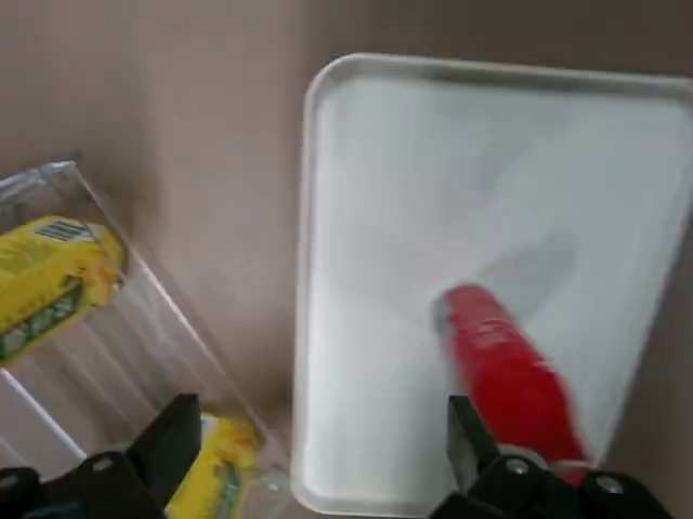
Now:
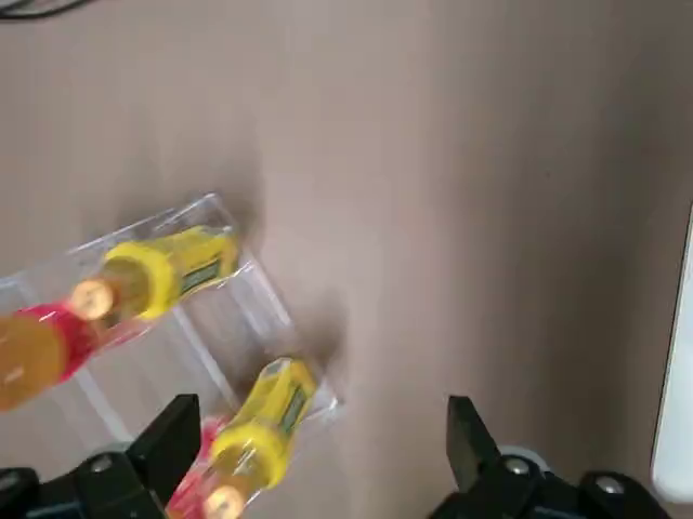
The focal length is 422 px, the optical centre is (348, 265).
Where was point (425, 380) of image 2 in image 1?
[413, 432]
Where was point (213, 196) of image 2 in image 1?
[69, 165]
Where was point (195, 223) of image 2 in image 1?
[43, 211]
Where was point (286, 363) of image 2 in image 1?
[212, 425]
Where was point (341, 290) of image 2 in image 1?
[292, 313]
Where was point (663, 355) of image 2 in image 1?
out of view
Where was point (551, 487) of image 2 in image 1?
on the gripper
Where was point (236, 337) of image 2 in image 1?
[134, 381]
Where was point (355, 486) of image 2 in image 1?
out of view
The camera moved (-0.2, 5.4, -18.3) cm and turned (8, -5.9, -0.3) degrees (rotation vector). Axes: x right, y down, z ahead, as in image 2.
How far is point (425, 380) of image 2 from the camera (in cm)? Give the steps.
In image 1: (413, 432)
Lens distortion: small
Without the rotation = (413, 432) rotated by (-8, 5.9, 0.3) degrees = (464, 510)
Shift in y = 510 − 380 = 130 px
Pixels from centre = 510 − 265 = 245 px
Depth = (focal length × move down − pixels from centre × move ahead) ÷ shift = (422 × 5.4 − 245 × (-18.3)) ÷ 130 = (2278.8 − (-4483.5)) ÷ 130 = 6762.3 ÷ 130 = 52.0 cm
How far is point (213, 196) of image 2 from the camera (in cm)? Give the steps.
In image 1: (69, 165)
Lens distortion: small
Without the rotation = (69, 165) rotated by (-8, 5.9, 0.3) degrees = (133, 228)
Shift in x = 133 − 213 = -80 px
Pixels from centre = 133 − 348 = -215 px
Depth = (focal length × move right − pixels from centre × move ahead) ÷ shift = (422 × (-0.2) − (-215) × (-18.3)) ÷ (-80) = (-84.4 − 3934.5) ÷ (-80) = -4018.9 ÷ (-80) = 50.2 cm
